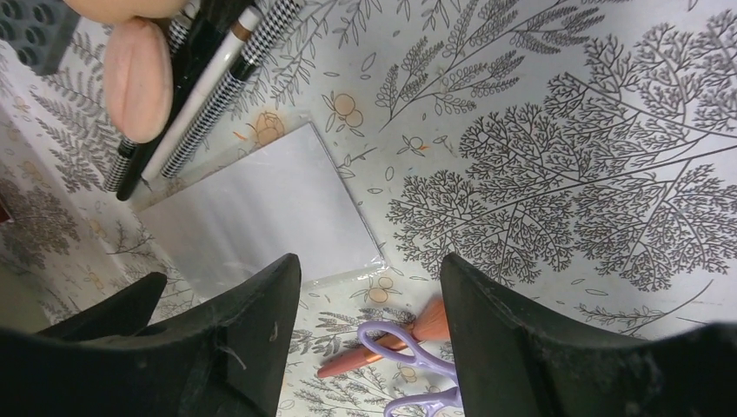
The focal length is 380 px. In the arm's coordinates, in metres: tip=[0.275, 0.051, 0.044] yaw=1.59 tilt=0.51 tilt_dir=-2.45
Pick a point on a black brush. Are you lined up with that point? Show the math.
Black brush: pixel (210, 29)
Spot straight below the gripper: (399, 211)
Gap right in the picture: about -0.088 m
Gap up in the picture: about 0.081 m
Picture right, in the arm's axes = (cos(yaw), sin(yaw)) = (cos(1.59), sin(1.59)) = (-0.019, 1.000)
Picture up, in the arm's axes = (-sin(yaw), cos(yaw)) = (-1.000, -0.019)
Move = gap right * picture right + gap up * picture up = -0.088 * (-0.019, 1.000) + 0.081 * (-1.000, -0.019) = (-0.079, -0.090) m
New position = tip + move = (0.275, 0.051) + (-0.079, -0.090) = (0.196, -0.039) m
Length of the move = sqrt((-0.079)^2 + (-0.090)^2) = 0.120 m
Lined up (within 0.02 m)? 0.120 >= 0.02, so no
